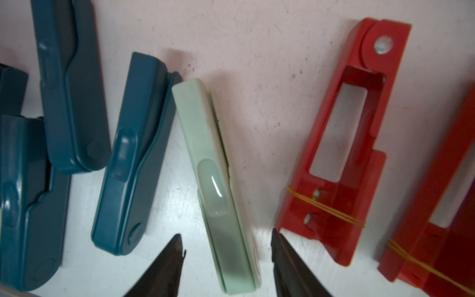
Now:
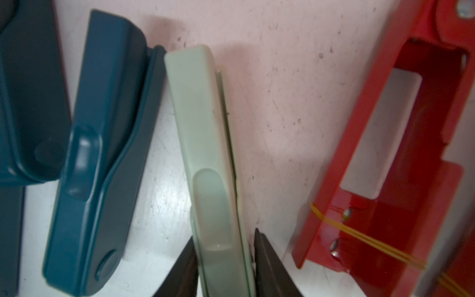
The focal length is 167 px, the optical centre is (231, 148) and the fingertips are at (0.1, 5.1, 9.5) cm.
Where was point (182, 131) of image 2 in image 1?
[187, 134]
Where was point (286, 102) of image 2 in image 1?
[268, 110]
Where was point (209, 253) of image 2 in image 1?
[212, 219]
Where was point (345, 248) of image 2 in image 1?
[317, 221]
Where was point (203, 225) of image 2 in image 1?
[206, 198]
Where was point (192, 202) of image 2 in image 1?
[197, 184]
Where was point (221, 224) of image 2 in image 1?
[218, 197]
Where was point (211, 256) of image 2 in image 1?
[213, 220]
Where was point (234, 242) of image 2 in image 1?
[229, 210]
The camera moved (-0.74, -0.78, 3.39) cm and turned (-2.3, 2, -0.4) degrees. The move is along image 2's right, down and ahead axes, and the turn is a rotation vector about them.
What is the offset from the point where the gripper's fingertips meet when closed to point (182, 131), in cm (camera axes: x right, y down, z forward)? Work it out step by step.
Match in image 1: (187, 134)
Lens distortion: small
With the camera's turn undone = (187, 134) rotated by (2.3, -2, 0.4) degrees = (181, 127)
Disparity in y = 127 − 131 = -4 px, too small to triangulate
Depth ≈ 7.8 cm
Right of the camera = (x − centre x) × depth ÷ focal length = (182 − 231) × 7.8 ÷ 167 = -2.3 cm
Down from the camera = (y − centre y) × depth ÷ focal length = (131 − 148) × 7.8 ÷ 167 = -0.8 cm
From the fingertips = (right, down, depth) − fingertips = (-2.3, -0.8, 7.8) − (0.1, 5.1, 9.5) = (-2.4, -5.9, -1.7) cm
Would closing now pinch that exact spot? no
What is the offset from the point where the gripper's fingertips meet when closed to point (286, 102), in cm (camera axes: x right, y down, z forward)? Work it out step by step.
Match in image 1: (268, 110)
Lens distortion: small
With the camera's turn undone = (268, 110) rotated by (2.3, -2, 0.4) degrees = (263, 103)
Disparity in x = 263 − 286 = -23 px
Pixels from centre = 263 − 231 = 32 px
Depth = (focal length × move right − pixels from centre × move ahead) ÷ disparity = (167 × (-0.74) − 32 × 3.39) ÷ (-23) = (-123.58 − 108.48) ÷ (-23) = -232.06 ÷ (-23) = 10.1 cm
Right of the camera ≈ 3.3 cm
Down from the camera ≈ -2.6 cm
From the fingertips = (right, down, depth) − fingertips = (3.3, -2.6, 10.1) − (0.1, 5.1, 9.5) = (3.2, -7.7, 0.6) cm
Would closing now pinch that exact spot? no
